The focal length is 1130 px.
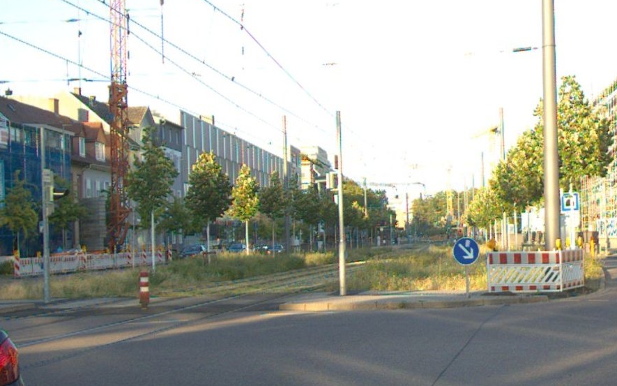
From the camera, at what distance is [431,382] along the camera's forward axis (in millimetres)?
11763

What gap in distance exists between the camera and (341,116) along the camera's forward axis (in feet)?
95.9

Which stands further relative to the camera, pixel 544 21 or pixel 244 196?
pixel 244 196

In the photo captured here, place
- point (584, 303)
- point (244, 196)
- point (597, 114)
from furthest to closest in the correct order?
point (244, 196)
point (597, 114)
point (584, 303)

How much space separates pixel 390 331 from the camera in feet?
59.0

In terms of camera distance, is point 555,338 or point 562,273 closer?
point 555,338

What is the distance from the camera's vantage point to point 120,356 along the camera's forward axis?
49.8 feet

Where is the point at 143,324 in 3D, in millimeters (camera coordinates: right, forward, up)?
(-2998, 21117, -2310)

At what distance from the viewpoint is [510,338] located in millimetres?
16416

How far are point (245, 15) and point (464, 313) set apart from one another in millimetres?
11613

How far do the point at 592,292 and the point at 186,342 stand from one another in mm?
13549

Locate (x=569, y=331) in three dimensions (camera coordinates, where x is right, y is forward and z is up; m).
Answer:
(4.07, 17.26, -2.07)

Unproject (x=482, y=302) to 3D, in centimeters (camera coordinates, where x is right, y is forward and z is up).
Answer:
(382, 2453, -229)

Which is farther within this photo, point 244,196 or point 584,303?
point 244,196

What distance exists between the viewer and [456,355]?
46.9 feet

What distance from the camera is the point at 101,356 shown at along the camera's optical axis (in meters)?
15.3

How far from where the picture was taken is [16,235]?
80.8 m

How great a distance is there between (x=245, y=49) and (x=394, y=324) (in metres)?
12.3

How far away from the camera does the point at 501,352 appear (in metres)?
14.5

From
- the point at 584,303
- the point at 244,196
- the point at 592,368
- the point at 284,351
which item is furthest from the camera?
the point at 244,196

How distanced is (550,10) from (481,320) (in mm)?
10380

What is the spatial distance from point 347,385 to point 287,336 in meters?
6.01

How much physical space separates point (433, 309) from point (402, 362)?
910cm
